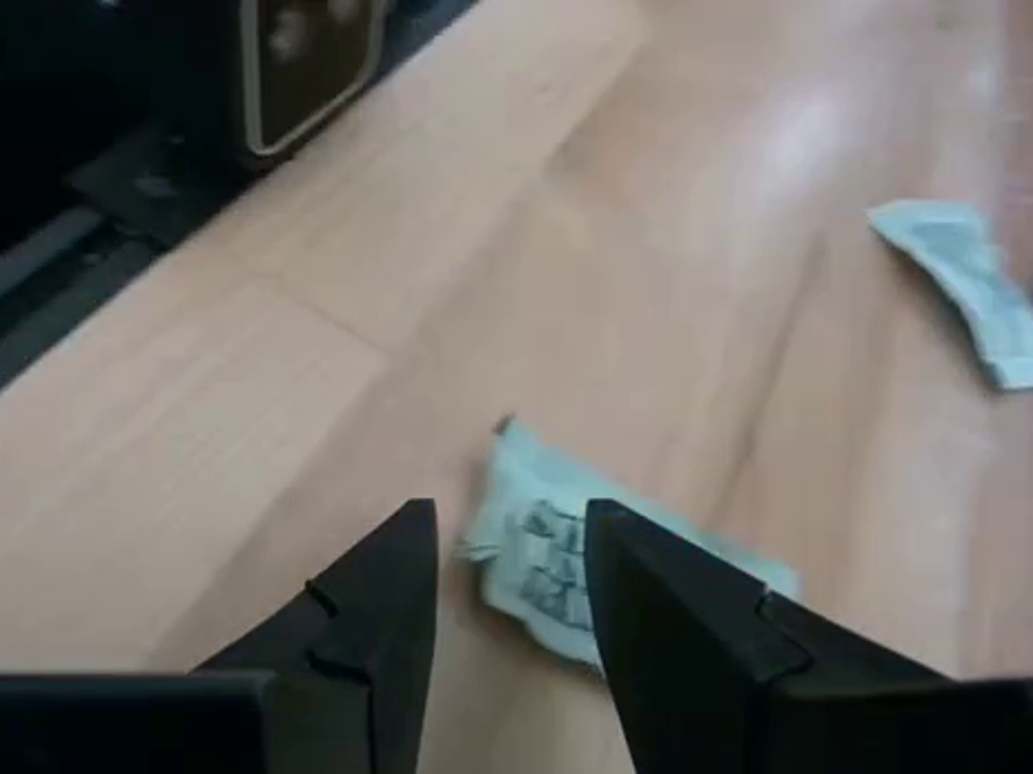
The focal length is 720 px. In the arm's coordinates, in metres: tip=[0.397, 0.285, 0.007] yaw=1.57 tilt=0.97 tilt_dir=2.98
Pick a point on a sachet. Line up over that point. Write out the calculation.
Sachet: at (557, 557)
Where the gripper would land: (498, 541)
Error right in the image ≈ 0.010 m
Error up in the image ≈ -0.002 m
Image right, in the arm's axes = (cos(yaw), sin(yaw)) = (cos(1.57), sin(1.57)) = (0.001, 1.000)
Image up, in the arm's axes = (-sin(yaw), cos(yaw)) = (-1.000, 0.001)
Move = error right × image right + error up × image up = 0.010 × (0.001, 1.000) + (-0.002) × (-1.000, 0.001) = (0.002, 0.010) m
New position = tip + move = (0.397, 0.285) + (0.002, 0.010) = (0.399, 0.295) m
Distance to move = √(0.002² + 0.010²) = 0.010 m
Lined up before moving (within 0.02 m)? 0.010 < 0.02, so yes
